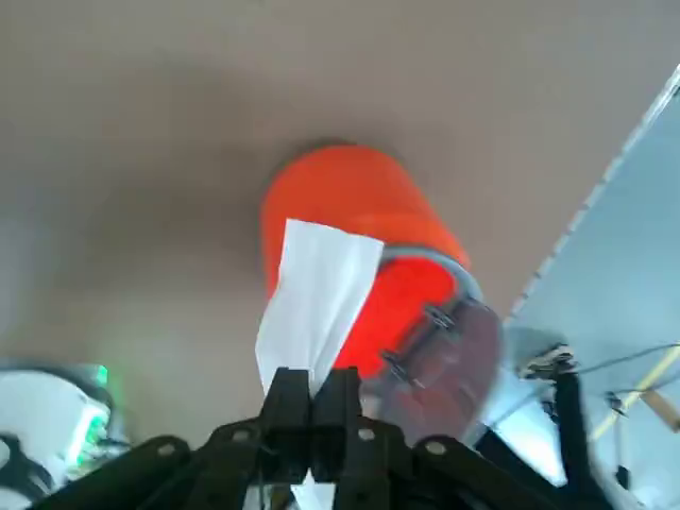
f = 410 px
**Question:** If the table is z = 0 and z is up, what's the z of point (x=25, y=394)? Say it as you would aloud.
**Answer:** Thirty-five millimetres

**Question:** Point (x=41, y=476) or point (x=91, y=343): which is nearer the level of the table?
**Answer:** Point (x=91, y=343)

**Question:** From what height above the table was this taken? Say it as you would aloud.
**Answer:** Four hundred thirty-eight millimetres

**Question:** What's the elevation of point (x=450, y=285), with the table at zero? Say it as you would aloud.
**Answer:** One hundred eighty-four millimetres

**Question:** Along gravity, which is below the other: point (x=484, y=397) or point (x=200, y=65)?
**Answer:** Point (x=200, y=65)

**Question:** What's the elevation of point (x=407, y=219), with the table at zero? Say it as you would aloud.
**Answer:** One hundred sixty-eight millimetres

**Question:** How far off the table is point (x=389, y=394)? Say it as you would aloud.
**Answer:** Two hundred eleven millimetres

